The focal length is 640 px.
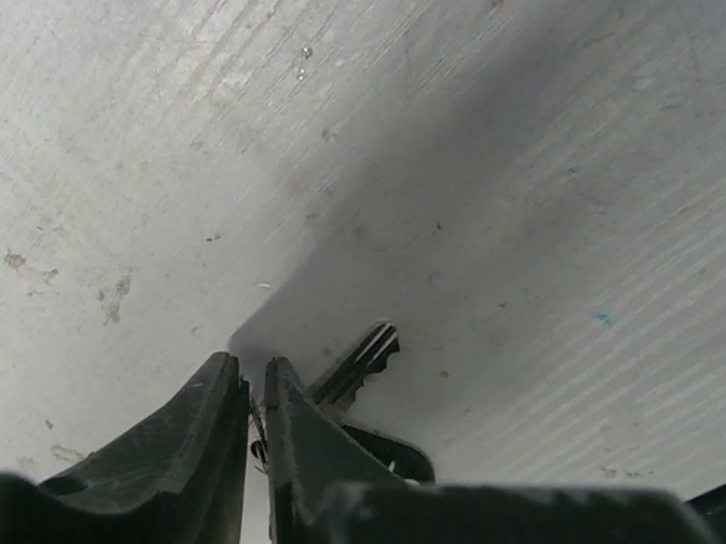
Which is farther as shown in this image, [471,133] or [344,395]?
[344,395]

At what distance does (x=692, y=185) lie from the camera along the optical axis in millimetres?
122

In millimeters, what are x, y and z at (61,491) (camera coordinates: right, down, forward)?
(-34, 24, 66)

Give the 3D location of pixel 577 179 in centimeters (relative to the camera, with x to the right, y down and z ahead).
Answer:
(3.8, -1.7, 12.3)

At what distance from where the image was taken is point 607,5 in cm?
11.0

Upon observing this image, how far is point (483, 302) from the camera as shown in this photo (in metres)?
0.136

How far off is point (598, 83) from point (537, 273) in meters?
0.037

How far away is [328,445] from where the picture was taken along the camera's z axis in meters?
0.089

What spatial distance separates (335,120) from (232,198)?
0.089ft

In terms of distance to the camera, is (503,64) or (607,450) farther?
(607,450)

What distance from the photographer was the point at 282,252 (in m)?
0.136

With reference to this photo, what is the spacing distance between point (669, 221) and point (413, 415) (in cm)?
6.7

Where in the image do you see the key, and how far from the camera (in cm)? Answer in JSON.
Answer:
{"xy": [362, 360], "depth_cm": 14.6}

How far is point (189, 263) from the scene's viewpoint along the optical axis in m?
0.139

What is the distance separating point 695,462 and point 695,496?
0.011 m

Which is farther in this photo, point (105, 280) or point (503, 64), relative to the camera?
point (105, 280)

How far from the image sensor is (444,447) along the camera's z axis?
0.510ft

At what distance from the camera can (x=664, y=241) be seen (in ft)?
0.416
